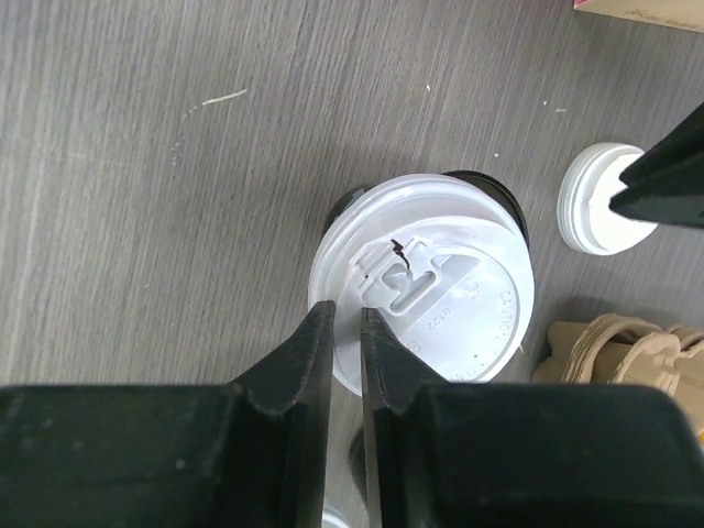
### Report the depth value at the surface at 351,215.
Somewhere near 0.155 meters.

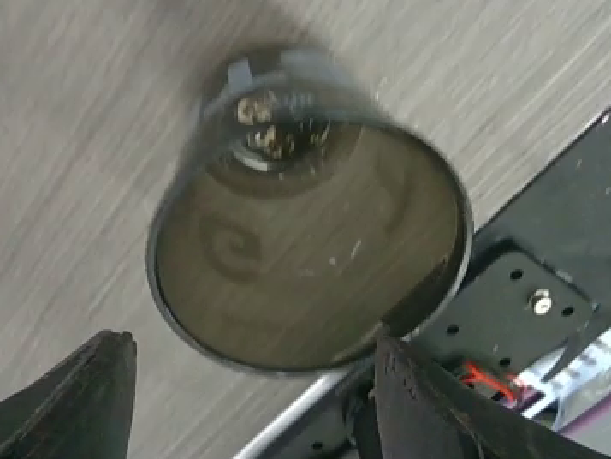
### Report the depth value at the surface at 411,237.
Somewhere near 0.210 meters.

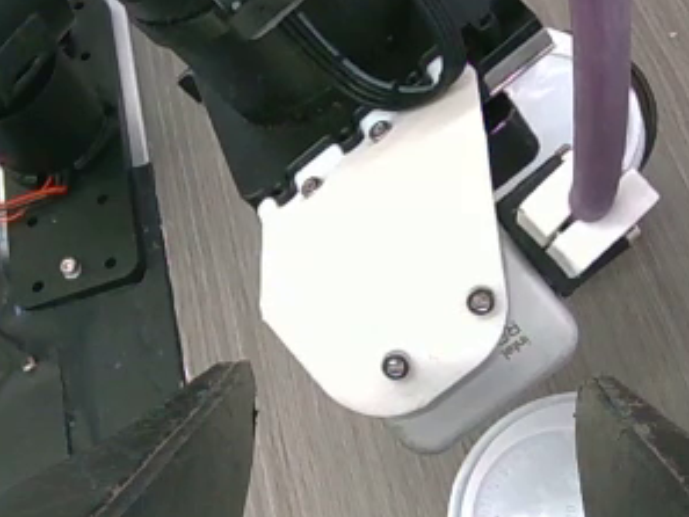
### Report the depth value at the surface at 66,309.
Somewhere near 0.479 meters.

